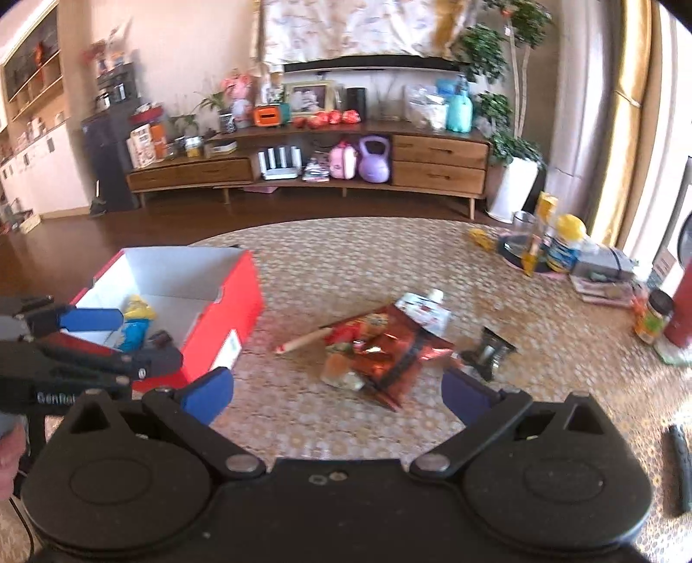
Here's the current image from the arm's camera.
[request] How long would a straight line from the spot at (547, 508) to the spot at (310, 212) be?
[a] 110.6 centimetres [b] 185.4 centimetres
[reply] b
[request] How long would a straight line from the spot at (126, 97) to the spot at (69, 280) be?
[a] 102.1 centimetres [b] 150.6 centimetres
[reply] b
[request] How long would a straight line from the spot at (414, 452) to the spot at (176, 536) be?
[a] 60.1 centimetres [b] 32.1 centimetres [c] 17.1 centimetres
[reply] b
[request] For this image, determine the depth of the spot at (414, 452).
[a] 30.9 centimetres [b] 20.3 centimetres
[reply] a
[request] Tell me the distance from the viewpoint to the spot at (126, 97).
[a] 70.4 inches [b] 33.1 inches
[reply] a
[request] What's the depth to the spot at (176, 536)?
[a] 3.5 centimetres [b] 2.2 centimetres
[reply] a
